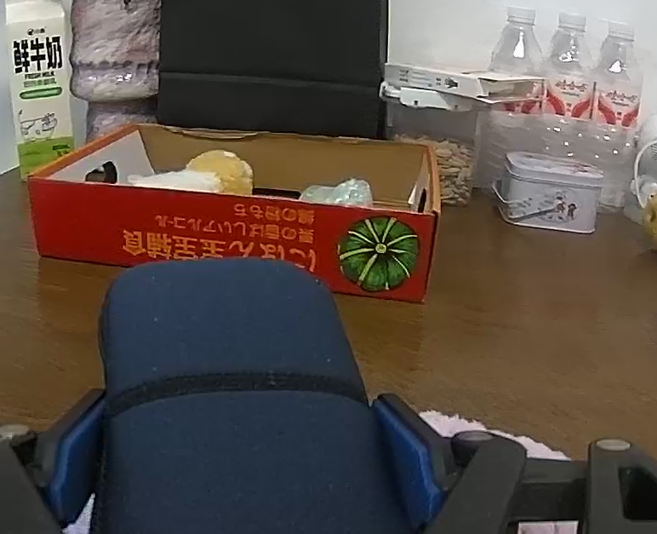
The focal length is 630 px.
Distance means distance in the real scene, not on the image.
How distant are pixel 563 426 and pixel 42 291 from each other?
14.82 inches

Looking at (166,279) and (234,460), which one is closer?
(234,460)

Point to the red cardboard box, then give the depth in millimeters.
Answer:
(235, 237), 468 millimeters

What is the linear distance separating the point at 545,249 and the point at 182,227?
1.136 ft

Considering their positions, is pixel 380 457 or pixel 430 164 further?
pixel 430 164

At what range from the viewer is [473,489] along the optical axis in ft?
0.26

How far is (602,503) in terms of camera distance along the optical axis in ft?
0.24

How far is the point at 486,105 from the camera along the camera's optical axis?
25.13 inches

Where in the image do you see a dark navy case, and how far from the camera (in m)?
(230, 405), 0.120 m

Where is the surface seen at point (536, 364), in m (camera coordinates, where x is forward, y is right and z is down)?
(0.402, 0.139, 0.064)

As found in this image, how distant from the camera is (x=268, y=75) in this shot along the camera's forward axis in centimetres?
66.4

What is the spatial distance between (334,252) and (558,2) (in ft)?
1.51

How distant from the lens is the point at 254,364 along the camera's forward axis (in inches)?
5.22

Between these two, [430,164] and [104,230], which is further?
[430,164]

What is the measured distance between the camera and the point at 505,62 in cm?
70.3

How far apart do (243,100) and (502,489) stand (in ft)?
2.12

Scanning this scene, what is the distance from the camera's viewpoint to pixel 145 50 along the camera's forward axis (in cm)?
68.4

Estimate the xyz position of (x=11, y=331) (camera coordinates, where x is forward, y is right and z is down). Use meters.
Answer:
(0.390, -0.213, 0.045)

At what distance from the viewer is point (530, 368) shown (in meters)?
0.40
